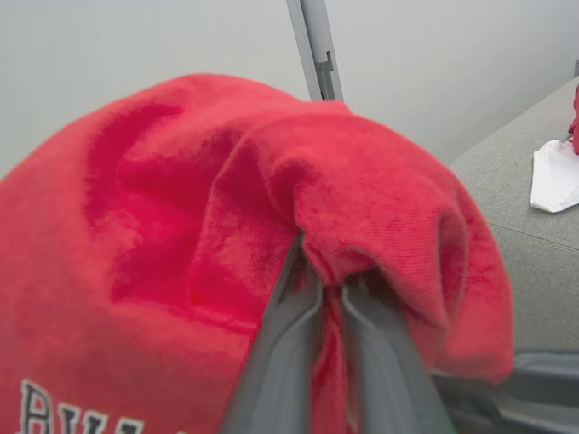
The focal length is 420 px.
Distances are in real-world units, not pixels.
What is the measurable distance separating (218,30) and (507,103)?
90.2 centimetres

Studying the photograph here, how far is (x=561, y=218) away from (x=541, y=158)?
0.11 metres

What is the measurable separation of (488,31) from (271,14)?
0.64 m

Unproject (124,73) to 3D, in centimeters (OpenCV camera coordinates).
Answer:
(-20.4, -18.0, 54.7)

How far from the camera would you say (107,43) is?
1.730ft

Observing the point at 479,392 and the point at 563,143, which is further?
the point at 563,143

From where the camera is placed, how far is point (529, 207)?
436 millimetres

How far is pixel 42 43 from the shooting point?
49.1cm

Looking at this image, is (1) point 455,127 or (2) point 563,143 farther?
(1) point 455,127

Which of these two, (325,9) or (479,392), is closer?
(479,392)

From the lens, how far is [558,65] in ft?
4.11

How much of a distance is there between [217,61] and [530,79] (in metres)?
1.02

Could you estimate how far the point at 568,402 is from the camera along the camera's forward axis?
0.299ft

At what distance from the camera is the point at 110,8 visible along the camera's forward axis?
0.52 meters

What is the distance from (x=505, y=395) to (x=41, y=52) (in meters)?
0.56

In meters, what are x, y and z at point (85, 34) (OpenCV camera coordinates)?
(-0.236, -0.214, 0.512)

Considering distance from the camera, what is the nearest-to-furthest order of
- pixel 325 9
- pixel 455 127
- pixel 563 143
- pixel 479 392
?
pixel 479 392 → pixel 563 143 → pixel 325 9 → pixel 455 127

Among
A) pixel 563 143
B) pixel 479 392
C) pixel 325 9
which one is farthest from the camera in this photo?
pixel 325 9

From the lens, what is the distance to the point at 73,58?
0.51 m

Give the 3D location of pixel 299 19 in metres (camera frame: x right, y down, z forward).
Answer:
(0.017, -0.320, 0.671)

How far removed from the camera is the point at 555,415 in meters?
0.08

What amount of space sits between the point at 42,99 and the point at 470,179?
1.721ft

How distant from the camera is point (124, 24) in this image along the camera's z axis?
53.2 centimetres
